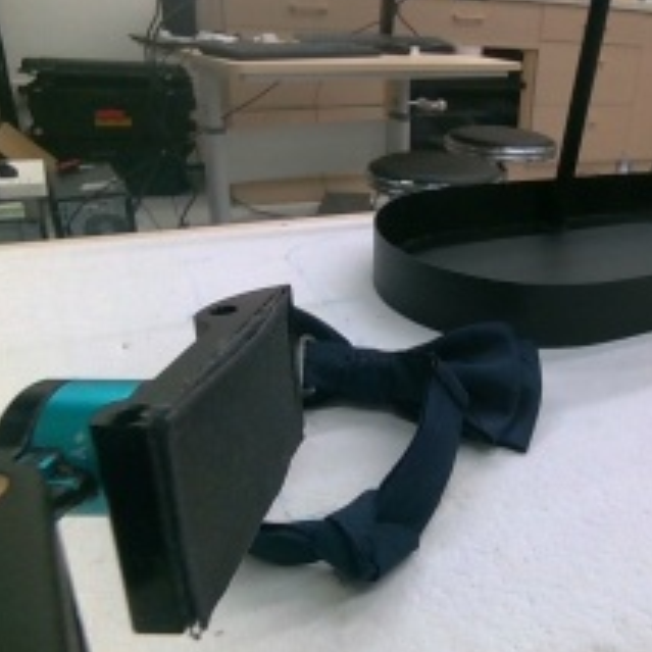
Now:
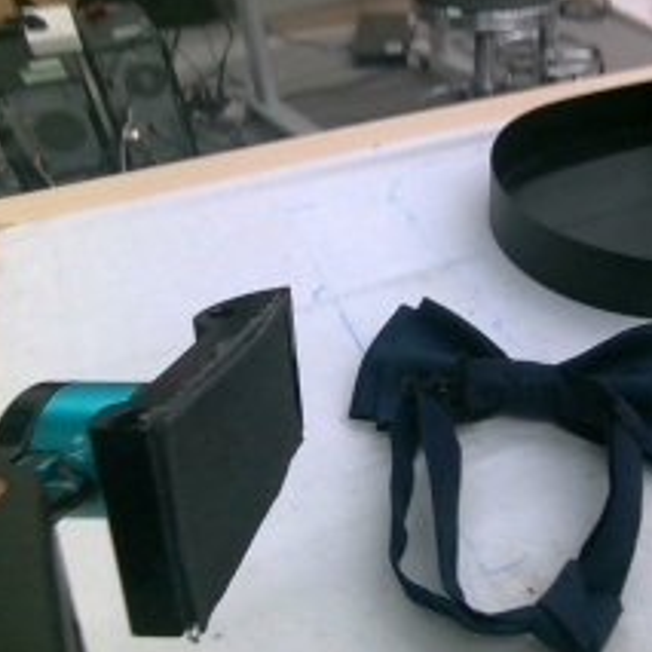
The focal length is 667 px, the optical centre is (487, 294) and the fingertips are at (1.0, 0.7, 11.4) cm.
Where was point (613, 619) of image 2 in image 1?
[407, 550]
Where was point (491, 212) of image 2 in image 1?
[375, 266]
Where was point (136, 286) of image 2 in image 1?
[14, 303]
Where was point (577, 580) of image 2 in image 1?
[371, 506]
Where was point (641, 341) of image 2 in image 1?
[482, 336]
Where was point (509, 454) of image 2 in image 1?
[342, 433]
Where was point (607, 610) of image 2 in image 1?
[399, 537]
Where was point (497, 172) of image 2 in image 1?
[383, 232]
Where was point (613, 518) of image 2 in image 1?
[416, 457]
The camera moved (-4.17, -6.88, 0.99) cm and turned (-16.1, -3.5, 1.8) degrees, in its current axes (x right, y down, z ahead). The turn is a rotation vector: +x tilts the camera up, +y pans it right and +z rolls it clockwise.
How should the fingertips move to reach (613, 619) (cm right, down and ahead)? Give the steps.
Match in image 1: (407, 550)
Lens distortion: small
Without the rotation = (407, 550) rotated by (16.1, 3.5, -1.8) degrees = (457, 352)
Disparity in y = 352 − 619 = -267 px
Pixels from centre = 352 − 294 = 58 px
Depth = (focal length × move down − pixels from centre × move ahead) / disparity = (667 × (-6.88) − 58 × 0.99) / (-267) = (-4588.96 − 57.42) / (-267) = -4646.38 / (-267) = 17.4 cm
Right of the camera = (x − centre x) × depth / focal length = (613 − 487) × 17.4 / 667 = 3.3 cm
Down from the camera = (y − centre y) × depth / focal length = (619 − 294) × 17.4 / 667 = 8.5 cm
Offset = (right, down, depth) − fingertips = (3.3, 8.5, 17.4) − (1.0, 0.7, 11.4) = (2.3, 7.8, 6.0) cm
Between the fingers? no
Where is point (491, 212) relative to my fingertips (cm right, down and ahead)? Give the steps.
Match in image 1: (375, 266)
Lens distortion: small
Without the rotation = (375, 266) rotated by (16.1, 3.5, -1.8) degrees = (408, 75)
Disparity in y = 75 − 212 = -137 px
Pixels from centre = 75 − 294 = -219 px
Depth = (focal length × move down − pixels from centre × move ahead) / disparity = (667 × (-6.88) − (-219) × 0.99) / (-137) = (-4588.96 − (-216.81)) / (-137) = -4372.15 / (-137) = 31.9 cm
Right of the camera = (x − centre x) × depth / focal length = (491 − 487) × 31.9 / 667 = 0.2 cm
Down from the camera = (y − centre y) × depth / focal length = (212 − 294) × 31.9 / 667 = -3.9 cm
Offset = (right, down, depth) − fingertips = (0.2, -3.9, 31.9) − (1.0, 0.7, 11.4) = (-0.8, -4.6, 20.5) cm
Between the fingers? no
